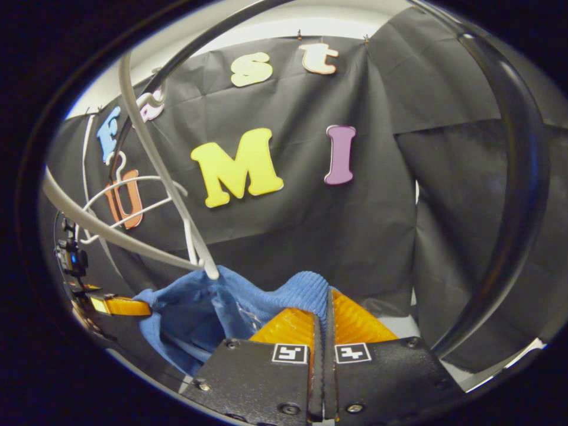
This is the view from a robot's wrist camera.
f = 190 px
I'd like the distance from the camera to the spot at (394, 318). Round it.
0.86 metres.
Where along the depth axis is the spot at (453, 197), counting from the camera? Round it.
It's 0.46 metres away.
Looking at this photo, what's the depth of the spot at (445, 294)? Round it.
Approximately 0.52 metres.
Which is closer to the camera if you compare the spot at (358, 291) and the spot at (370, 88)?
Should be the spot at (370, 88).
Camera distance of the spot at (216, 179)? Round it.
About 0.76 metres.
Please report the distance between the lens and the spot at (442, 113). Round it.
Maybe 0.38 metres.
